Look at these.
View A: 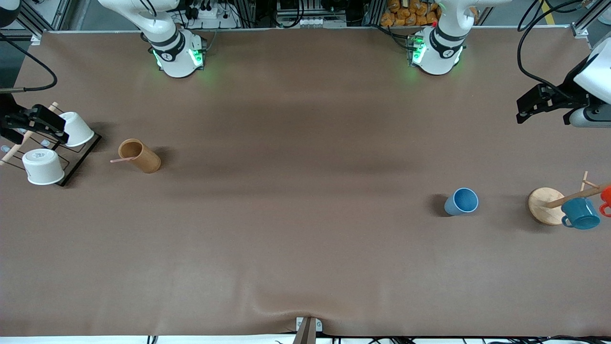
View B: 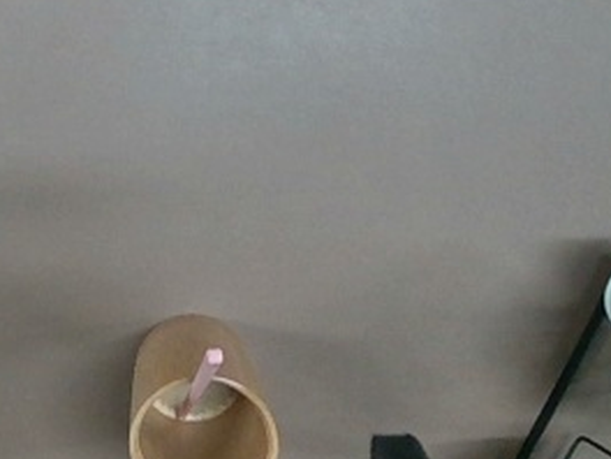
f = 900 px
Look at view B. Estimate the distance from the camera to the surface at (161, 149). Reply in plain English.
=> Its depth is about 60.0 centimetres.
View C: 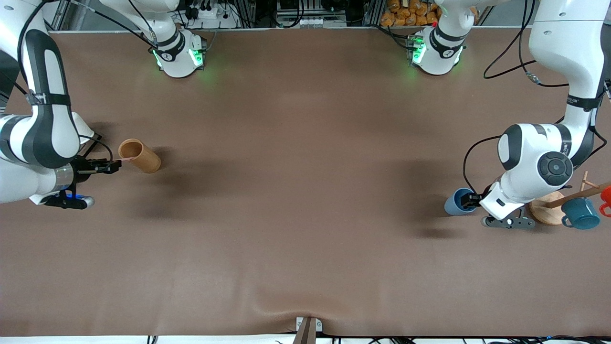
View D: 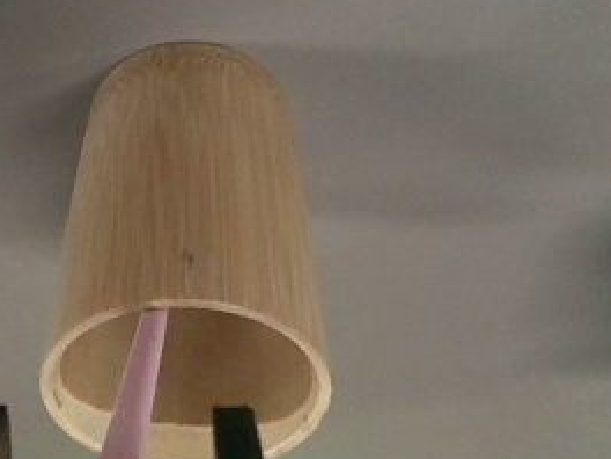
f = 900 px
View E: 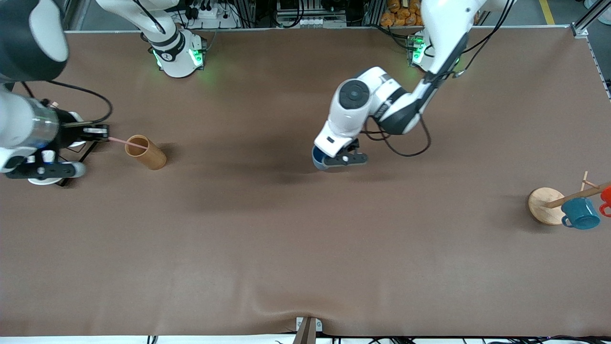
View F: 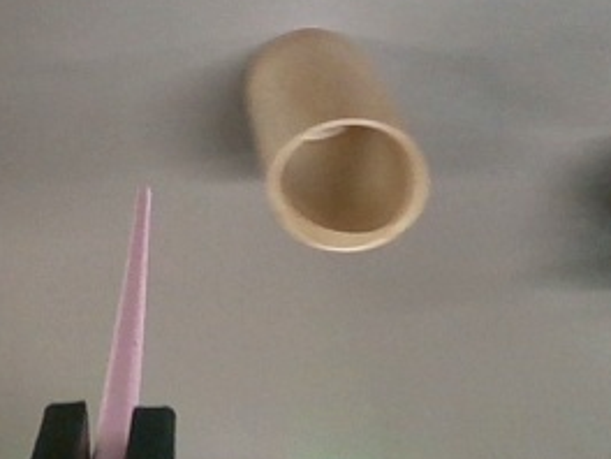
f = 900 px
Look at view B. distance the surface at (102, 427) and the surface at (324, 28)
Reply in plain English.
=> ~31.4 centimetres
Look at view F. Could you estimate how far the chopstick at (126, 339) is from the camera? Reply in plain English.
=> The chopstick at (126, 339) sits about 20.4 centimetres away.
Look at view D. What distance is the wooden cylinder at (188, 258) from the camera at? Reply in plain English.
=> 24.4 centimetres from the camera.
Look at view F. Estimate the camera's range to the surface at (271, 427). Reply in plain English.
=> Somewhere near 73.7 centimetres.
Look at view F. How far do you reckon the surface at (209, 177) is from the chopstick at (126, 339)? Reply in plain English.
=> Close to 40.3 centimetres.
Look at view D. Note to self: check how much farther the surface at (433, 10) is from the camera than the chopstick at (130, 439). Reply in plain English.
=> Roughly 14.8 centimetres farther from the camera.
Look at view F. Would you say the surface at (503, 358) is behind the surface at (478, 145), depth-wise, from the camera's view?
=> Yes
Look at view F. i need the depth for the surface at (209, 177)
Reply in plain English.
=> 60.1 centimetres, roughly.
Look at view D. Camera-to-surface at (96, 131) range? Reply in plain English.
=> It's 31.1 centimetres away.
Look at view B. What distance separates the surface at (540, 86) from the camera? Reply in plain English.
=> 63.8 centimetres from the camera.
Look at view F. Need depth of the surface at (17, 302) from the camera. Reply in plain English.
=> Around 63.5 centimetres.
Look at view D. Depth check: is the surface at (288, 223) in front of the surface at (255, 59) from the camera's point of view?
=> Yes
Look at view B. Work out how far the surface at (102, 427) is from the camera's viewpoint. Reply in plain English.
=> The depth is 62.7 centimetres.
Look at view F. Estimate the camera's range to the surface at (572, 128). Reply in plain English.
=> Its depth is about 62.3 centimetres.
